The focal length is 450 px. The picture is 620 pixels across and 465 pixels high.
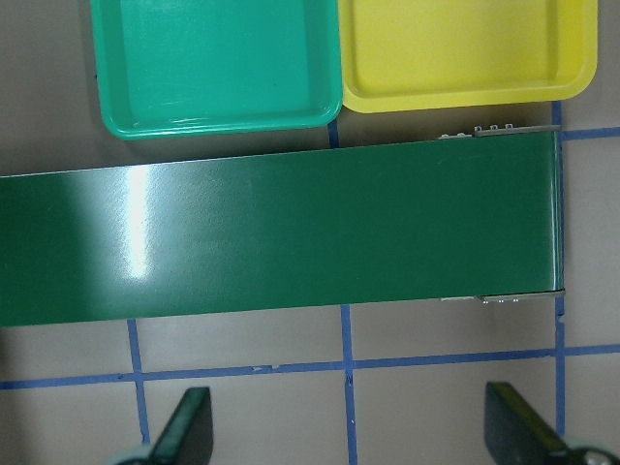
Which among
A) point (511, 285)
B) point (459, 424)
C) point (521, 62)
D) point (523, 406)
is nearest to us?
point (523, 406)

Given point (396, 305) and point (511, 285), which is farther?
point (396, 305)

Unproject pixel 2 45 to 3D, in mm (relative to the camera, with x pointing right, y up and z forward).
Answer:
(-336, 204, 485)

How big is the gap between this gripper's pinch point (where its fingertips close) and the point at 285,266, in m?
0.279

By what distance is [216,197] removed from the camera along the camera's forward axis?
1.415 feet

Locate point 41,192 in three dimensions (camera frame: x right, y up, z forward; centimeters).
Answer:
(-26.2, 3.9, 43.6)

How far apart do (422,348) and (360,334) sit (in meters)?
0.072

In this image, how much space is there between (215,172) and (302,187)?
84 mm

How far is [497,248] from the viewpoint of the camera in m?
0.425

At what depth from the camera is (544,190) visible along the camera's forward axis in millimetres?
418

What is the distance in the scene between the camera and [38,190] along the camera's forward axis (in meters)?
0.436

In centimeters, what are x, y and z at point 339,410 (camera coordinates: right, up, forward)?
(3.2, -20.7, 52.5)

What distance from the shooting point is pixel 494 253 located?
426 mm

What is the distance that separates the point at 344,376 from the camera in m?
0.519

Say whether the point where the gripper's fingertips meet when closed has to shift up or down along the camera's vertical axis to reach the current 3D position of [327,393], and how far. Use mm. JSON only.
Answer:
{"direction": "down", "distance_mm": 130}

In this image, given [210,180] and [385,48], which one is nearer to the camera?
[210,180]

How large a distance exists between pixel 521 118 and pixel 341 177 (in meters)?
0.214

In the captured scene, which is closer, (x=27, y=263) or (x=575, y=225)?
(x=27, y=263)

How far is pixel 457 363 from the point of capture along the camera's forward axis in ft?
1.684

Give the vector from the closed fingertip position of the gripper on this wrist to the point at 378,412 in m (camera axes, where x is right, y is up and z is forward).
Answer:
(0.065, -0.151, 0.364)

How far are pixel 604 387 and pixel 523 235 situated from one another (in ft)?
0.779

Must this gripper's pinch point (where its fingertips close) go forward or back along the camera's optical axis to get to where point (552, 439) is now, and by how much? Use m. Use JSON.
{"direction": "back", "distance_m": 0.049}

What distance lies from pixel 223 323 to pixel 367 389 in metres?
0.183

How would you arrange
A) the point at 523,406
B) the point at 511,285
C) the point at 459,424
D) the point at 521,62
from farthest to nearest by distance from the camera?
1. the point at 459,424
2. the point at 521,62
3. the point at 511,285
4. the point at 523,406

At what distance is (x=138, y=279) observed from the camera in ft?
1.449

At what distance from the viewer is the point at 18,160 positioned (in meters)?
0.500

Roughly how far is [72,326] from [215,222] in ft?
0.782
